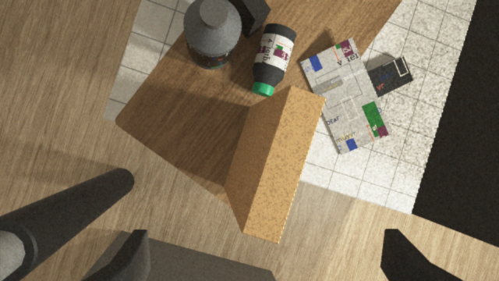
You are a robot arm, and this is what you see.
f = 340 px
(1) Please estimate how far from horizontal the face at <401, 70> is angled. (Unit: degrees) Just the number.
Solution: 0
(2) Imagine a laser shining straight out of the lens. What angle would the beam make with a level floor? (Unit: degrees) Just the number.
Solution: 82
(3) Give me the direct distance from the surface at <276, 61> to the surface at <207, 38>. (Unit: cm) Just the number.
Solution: 11.9
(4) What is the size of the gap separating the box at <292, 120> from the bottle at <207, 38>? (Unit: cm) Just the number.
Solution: 7.2
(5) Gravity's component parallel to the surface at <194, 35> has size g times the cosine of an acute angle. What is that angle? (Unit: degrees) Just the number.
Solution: 36
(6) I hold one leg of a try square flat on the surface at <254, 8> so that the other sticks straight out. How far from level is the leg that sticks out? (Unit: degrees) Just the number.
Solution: 89
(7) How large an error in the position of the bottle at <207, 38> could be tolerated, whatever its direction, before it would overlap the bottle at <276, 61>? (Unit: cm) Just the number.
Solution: 3.2
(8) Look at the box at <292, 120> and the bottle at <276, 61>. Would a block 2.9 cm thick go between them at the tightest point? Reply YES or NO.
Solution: NO
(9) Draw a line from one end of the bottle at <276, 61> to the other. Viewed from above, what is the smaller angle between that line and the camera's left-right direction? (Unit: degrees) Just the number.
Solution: 73
